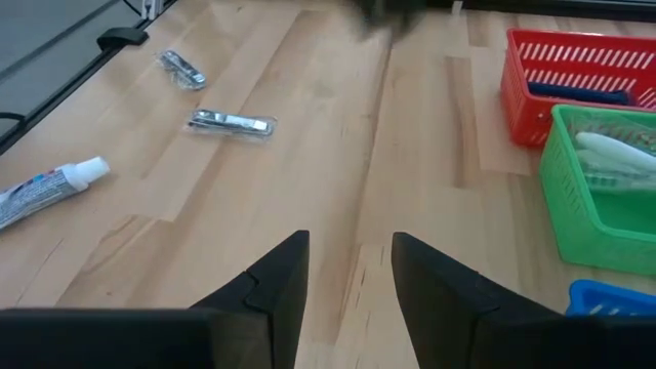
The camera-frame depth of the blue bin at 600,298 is 16.1 centimetres.
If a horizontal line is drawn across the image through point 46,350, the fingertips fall above it.
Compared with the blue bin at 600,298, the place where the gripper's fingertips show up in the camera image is higher.
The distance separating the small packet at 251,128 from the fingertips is 22.8 centimetres.
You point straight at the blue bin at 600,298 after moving 12.4 centimetres to the right and 5.2 centimetres down.
